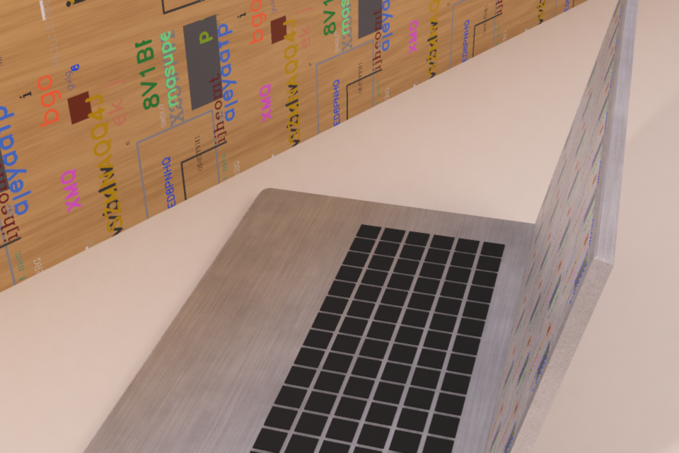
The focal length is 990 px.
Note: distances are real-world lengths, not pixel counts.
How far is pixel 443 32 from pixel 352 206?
0.975 ft

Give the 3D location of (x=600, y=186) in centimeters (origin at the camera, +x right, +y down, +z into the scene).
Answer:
(11.2, -1.7, 42.6)

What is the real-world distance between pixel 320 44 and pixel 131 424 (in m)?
0.414

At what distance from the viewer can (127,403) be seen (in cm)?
60.3

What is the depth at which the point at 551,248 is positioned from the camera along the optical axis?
21.85 inches

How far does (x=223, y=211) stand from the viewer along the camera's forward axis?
0.809 meters

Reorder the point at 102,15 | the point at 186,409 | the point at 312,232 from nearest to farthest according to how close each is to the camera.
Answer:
the point at 186,409 → the point at 102,15 → the point at 312,232

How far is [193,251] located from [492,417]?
28.4cm

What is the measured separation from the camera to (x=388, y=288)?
0.697 m

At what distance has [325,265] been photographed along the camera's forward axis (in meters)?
0.723

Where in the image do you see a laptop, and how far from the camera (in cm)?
[390, 313], 67.1 cm

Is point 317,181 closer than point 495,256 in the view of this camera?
No

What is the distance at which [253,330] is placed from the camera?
25.98 inches

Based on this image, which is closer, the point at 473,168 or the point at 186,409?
the point at 186,409

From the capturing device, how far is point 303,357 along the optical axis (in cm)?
63.5

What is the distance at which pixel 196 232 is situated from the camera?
0.783 meters

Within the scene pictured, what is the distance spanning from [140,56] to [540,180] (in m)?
0.348

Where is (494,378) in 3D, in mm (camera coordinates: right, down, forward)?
(96, 95, 617)
